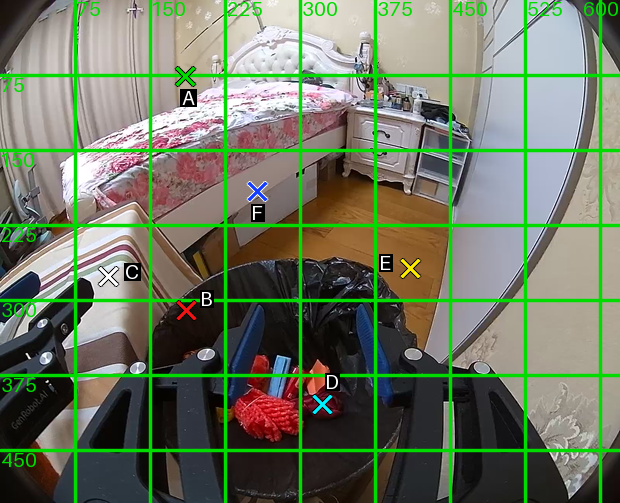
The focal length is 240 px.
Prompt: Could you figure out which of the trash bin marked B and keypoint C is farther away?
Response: trash bin marked B

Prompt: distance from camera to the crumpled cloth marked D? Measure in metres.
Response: 0.216

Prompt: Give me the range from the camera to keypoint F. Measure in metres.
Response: 1.049

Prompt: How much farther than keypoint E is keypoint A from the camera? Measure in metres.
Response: 1.188

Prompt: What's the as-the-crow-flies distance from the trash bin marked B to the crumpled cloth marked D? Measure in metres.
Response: 0.190

